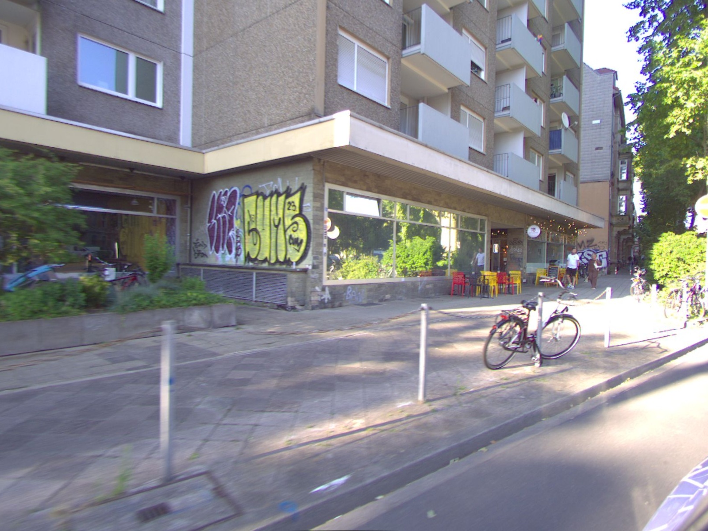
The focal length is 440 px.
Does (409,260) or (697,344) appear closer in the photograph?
(697,344)

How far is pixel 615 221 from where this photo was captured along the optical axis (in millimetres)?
42039

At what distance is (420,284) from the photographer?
14.1 meters

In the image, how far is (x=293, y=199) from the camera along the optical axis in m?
10.6

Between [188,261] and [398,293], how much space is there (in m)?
6.36

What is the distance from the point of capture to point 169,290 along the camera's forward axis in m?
7.46

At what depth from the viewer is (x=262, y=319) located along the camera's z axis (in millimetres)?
8453

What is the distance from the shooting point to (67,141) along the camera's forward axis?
9.82 meters

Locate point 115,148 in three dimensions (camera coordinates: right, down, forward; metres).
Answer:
(-5.86, -2.77, 10.64)

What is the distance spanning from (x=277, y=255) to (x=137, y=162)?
446 centimetres

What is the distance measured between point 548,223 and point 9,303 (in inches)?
946

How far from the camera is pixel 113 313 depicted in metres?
6.30

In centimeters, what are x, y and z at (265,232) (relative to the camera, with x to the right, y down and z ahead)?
(-230, -81, 1139)

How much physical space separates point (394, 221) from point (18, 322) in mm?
9300

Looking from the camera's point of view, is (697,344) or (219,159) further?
(219,159)

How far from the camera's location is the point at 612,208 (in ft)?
133

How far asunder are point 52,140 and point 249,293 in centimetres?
549

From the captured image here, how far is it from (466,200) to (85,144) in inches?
482

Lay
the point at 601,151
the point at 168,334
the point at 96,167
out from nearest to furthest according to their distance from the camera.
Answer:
the point at 168,334, the point at 96,167, the point at 601,151

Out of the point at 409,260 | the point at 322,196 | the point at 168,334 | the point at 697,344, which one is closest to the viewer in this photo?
the point at 168,334

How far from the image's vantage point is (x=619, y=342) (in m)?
7.45

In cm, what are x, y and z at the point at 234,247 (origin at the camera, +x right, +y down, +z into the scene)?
(-335, -50, 1227)

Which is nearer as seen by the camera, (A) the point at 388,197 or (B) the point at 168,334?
(B) the point at 168,334
